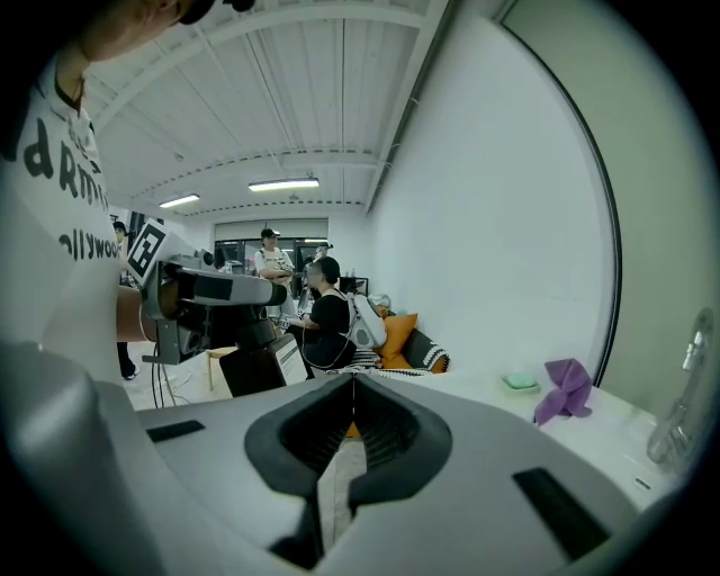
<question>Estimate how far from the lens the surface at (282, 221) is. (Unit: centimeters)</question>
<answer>399.1 cm.</answer>
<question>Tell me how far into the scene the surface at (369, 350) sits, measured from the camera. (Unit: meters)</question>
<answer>It's 1.447 m away.</answer>
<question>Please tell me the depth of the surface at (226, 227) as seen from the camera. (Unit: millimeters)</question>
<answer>It's 3862 mm away.</answer>
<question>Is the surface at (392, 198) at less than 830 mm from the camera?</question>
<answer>no</answer>
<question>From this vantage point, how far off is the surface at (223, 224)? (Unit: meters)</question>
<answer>I'd say 3.835 m.</answer>
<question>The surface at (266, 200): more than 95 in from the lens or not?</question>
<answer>yes</answer>
